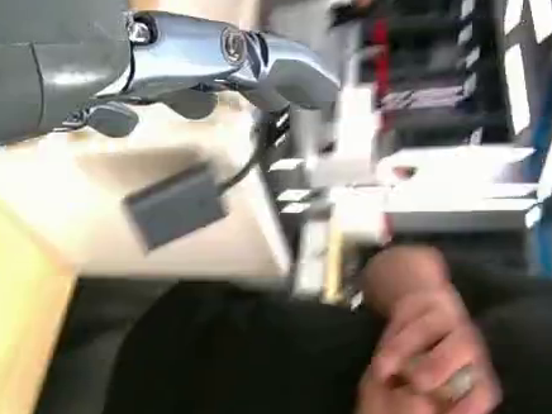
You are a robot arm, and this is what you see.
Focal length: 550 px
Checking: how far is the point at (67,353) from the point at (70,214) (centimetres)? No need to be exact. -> 18 cm
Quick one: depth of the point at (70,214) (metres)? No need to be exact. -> 0.51 m
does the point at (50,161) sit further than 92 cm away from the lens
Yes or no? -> no
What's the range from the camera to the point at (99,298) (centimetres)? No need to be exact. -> 62 cm
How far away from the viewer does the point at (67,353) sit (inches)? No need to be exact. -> 23 in
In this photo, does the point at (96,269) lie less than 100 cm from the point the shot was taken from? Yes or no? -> yes
